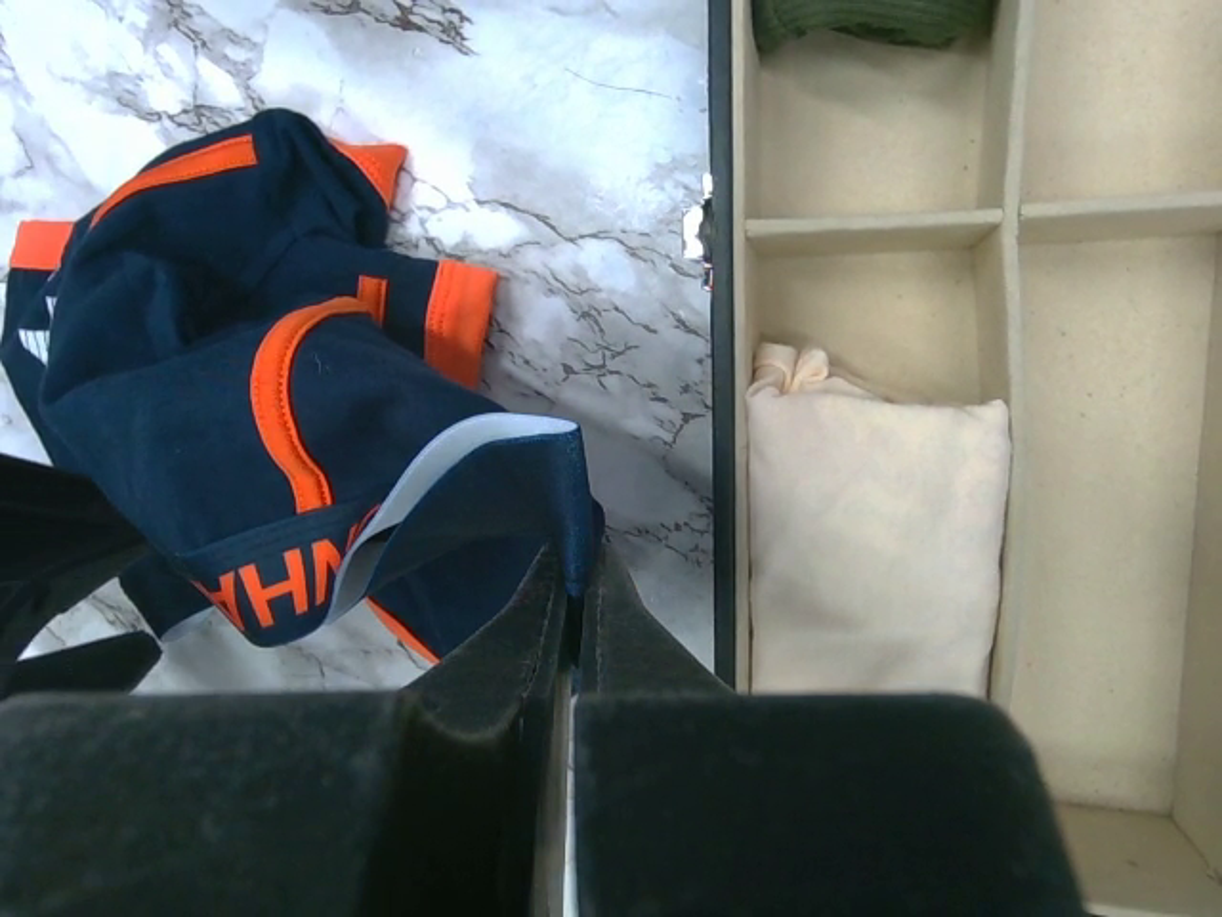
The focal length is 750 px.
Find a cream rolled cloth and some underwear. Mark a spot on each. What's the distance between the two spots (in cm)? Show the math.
Cream rolled cloth: at (881, 518), depth ~ 17.4 cm
Underwear: at (230, 411), depth ~ 18.0 cm
Offset in the image plane ~ 15.7 cm
Depth offset = 18.0 - 17.4 = 0.6 cm
Straight-line distance = sqrt(offset in the image plane**2 + depth offset**2) = sqrt(15.7**2 + 0.6**2) = 15.7 cm
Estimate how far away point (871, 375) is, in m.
0.21
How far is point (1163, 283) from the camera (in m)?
0.19
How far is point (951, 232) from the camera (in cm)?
17.3
